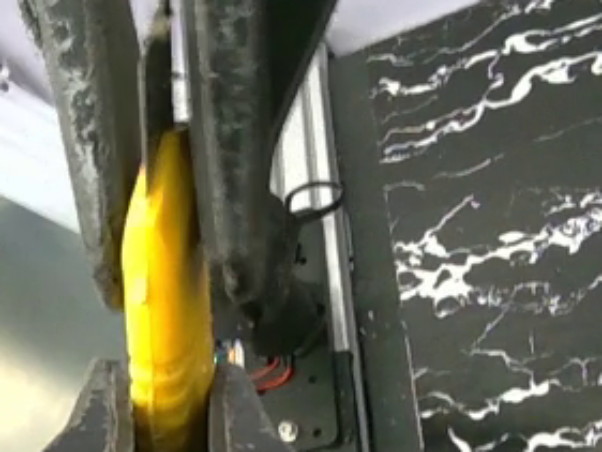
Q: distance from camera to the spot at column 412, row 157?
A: 68.0 cm
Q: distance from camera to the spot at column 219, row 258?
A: 10.9 cm
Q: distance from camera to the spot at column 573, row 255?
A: 58.3 cm
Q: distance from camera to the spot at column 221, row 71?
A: 10.6 cm
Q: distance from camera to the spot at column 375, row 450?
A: 57.0 cm
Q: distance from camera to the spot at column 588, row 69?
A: 65.4 cm
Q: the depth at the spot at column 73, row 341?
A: 72.8 cm
